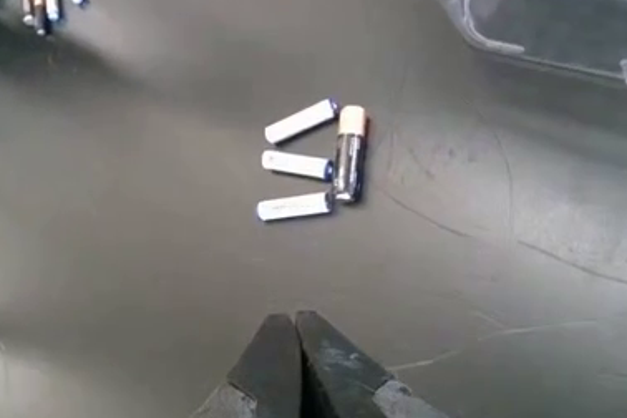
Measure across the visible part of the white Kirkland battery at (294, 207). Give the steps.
True span ≈ 4.4 cm
Edges: (257, 212), (333, 202)
Span in the image = √((333 - 257)² + (212 - 202)²) = 77 px
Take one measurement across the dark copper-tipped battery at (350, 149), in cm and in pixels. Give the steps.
True span ≈ 5.2 cm
Edges: (347, 203), (353, 107)
Span in the image = √((353 - 347)² + (203 - 107)²) = 96 px
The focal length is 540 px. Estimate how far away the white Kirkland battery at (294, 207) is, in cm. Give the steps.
Distance from the camera = focal length · true span / span in the image = 540 · 4.4 / 77 = 30.9 cm
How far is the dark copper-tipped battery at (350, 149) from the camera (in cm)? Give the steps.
Distance from the camera = focal length · true span / span in the image = 540 · 5.2 / 96 = 29.2 cm
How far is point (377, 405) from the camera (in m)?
0.068
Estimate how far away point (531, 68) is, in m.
0.249
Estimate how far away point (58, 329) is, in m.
0.385
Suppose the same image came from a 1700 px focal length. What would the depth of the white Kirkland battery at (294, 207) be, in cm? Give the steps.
Distance from the camera = focal length · true span / span in the image = 1700 · 4.4 / 77 = 97.1 cm
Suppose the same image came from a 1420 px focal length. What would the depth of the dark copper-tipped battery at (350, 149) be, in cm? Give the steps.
Distance from the camera = focal length · true span / span in the image = 1420 · 5.2 / 96 = 76.9 cm
